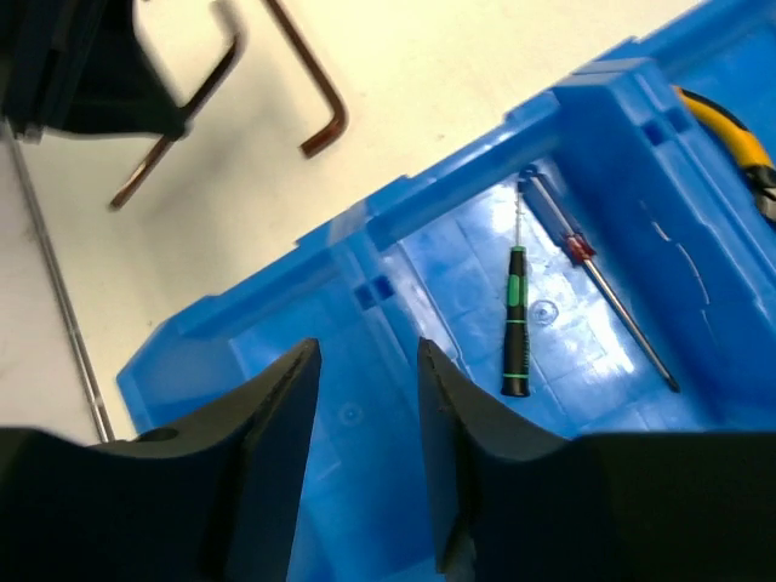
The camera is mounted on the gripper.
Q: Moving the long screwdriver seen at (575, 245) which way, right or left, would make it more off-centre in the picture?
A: right
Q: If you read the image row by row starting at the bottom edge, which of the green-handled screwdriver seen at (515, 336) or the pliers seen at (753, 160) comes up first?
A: the green-handled screwdriver
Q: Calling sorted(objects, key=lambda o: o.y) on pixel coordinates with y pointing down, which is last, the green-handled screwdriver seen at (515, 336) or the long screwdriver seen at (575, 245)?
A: the green-handled screwdriver
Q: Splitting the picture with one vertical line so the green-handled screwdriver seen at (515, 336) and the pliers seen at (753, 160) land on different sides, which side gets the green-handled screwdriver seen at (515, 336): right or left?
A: left
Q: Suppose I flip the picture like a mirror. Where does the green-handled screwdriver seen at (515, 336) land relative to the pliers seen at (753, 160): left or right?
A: right
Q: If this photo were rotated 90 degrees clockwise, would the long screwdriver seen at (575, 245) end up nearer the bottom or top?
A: bottom
